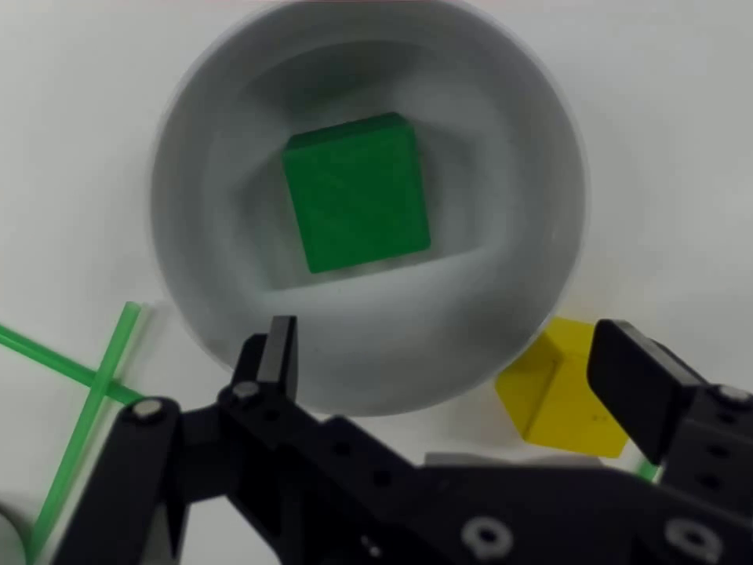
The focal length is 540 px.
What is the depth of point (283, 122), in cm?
24.5
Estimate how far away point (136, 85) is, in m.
0.25
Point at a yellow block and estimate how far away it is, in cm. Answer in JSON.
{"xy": [560, 417], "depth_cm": 25.4}
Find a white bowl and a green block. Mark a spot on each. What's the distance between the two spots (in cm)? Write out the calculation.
White bowl: at (417, 320), depth ≈ 27.6 cm
Green block: at (351, 162), depth ≈ 20.5 cm
Difference in the image plane ≈ 7.5 cm
Depth difference = 27.6 - 20.5 = 7.1 cm
Straight-line distance = sqrt(difference in the image plane^2 + depth difference^2) = sqrt(7.5^2 + 7.1^2) = 10.3 cm
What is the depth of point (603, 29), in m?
0.24
